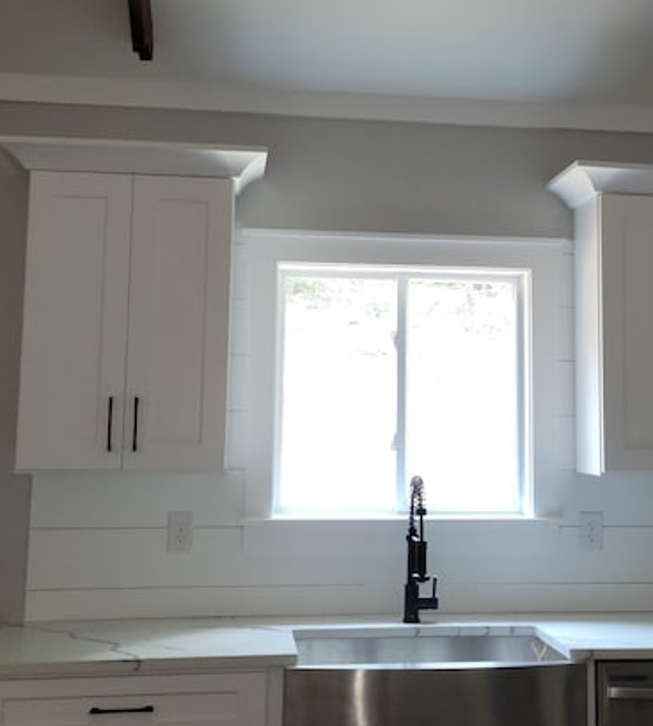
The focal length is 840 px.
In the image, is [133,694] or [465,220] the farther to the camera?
[465,220]

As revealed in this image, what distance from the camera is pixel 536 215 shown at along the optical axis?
3032mm

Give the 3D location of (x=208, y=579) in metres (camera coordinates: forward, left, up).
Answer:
(2.86, 0.39, -0.72)

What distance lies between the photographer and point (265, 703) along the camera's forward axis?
89.5 inches

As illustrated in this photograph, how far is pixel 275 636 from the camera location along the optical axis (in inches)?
98.9

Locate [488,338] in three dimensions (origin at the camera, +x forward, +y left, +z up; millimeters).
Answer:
(3076, -601, 91)

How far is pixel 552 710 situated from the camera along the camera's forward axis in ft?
7.35

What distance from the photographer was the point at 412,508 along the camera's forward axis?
9.06 feet

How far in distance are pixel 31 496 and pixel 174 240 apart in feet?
3.17

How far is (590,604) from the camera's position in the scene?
2.86m

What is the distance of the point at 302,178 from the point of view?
119 inches

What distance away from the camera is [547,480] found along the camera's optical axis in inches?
115

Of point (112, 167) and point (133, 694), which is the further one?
point (112, 167)

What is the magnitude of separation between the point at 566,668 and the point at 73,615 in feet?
5.19

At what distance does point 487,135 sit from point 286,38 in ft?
2.55

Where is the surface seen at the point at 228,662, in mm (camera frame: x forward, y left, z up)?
(2275, 259, -802)

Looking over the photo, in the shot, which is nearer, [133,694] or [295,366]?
[133,694]

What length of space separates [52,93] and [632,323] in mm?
2096

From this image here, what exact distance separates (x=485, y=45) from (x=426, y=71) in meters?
0.22

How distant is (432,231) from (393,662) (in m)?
1.48

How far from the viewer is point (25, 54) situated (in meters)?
2.95
